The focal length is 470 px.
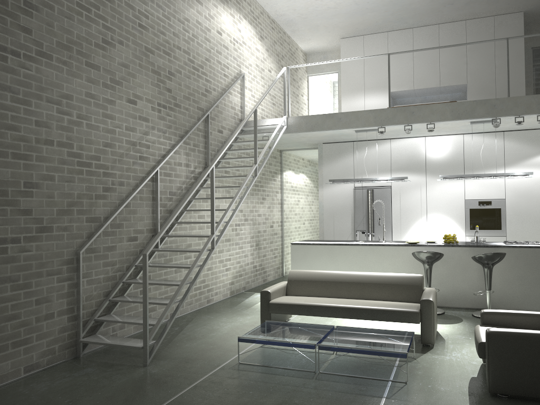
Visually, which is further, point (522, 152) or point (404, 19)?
point (404, 19)

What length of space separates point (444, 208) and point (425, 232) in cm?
59

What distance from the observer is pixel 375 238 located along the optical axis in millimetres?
9560

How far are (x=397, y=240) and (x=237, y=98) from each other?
13.9 ft

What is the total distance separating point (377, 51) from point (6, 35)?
9.33m

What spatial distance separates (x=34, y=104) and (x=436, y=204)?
7300 millimetres

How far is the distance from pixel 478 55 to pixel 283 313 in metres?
8.45

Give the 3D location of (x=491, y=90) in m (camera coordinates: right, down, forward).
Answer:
(5.11, -2.57, 10.79)

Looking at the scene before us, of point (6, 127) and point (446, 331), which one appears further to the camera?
point (446, 331)

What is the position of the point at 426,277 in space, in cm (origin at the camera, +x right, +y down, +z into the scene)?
(234, 112, 700)

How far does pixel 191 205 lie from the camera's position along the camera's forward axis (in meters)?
7.26

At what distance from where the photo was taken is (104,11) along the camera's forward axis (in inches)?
218

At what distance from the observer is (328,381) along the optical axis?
419 cm

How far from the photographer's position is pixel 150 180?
6.29 meters

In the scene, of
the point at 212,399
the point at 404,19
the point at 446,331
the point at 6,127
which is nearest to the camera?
the point at 212,399

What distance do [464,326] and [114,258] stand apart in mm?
4548

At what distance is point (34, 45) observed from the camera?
4.58 metres

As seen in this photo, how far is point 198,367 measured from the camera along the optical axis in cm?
461

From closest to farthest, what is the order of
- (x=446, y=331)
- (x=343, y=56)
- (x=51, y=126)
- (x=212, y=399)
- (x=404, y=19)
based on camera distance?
(x=212, y=399) → (x=51, y=126) → (x=446, y=331) → (x=404, y=19) → (x=343, y=56)

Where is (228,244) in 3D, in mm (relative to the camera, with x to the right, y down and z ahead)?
(-747, 757, 8441)

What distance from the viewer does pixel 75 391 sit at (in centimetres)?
403

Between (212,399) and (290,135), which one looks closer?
(212,399)

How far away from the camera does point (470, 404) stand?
367 centimetres
